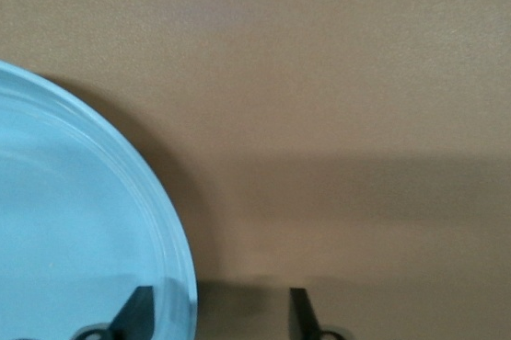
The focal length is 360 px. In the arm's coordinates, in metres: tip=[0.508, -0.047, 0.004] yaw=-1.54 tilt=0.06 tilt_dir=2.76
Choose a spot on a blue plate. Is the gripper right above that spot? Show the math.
Blue plate: at (63, 221)
Going straight down, the gripper lands at: (225, 294)
Error right in the picture ≈ -0.073 m
Error up in the picture ≈ 0.041 m
Picture right, in the arm's axes = (cos(yaw), sin(yaw)) = (cos(-1.54), sin(-1.54)) = (0.031, -1.000)
Picture up, in the arm's axes = (-sin(yaw), cos(yaw)) = (1.000, 0.031)
Move = error right × picture right + error up × picture up = -0.073 × (0.031, -1.000) + 0.041 × (1.000, 0.031) = (0.039, 0.074) m
Target = tip + move = (0.508, -0.047) + (0.039, 0.074) = (0.547, 0.027) m
Length of the move = √(0.039² + 0.074²) = 0.084 m
Lined up (within 0.02 m)? 0.084 ≥ 0.02, so no
